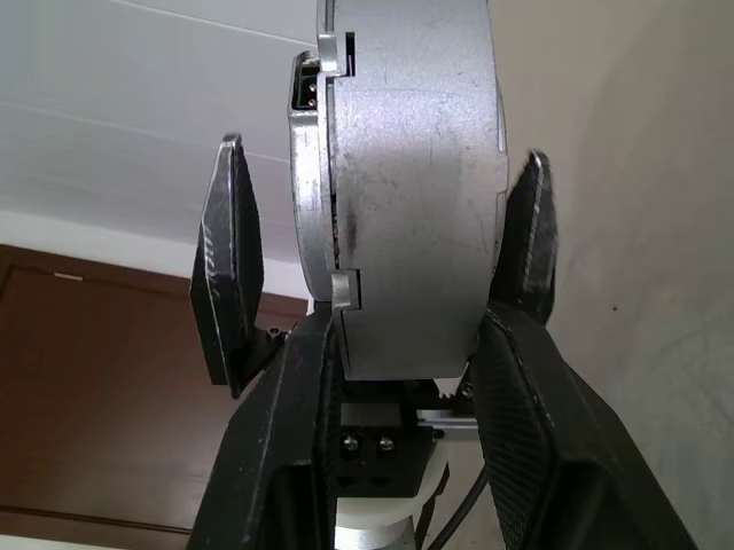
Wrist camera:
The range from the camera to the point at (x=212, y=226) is 9.3 centimeters.
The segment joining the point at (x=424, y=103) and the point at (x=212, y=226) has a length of 4.8 centimeters.
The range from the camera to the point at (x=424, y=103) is 7.5 centimeters.
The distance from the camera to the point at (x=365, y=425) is 13.2 centimeters.
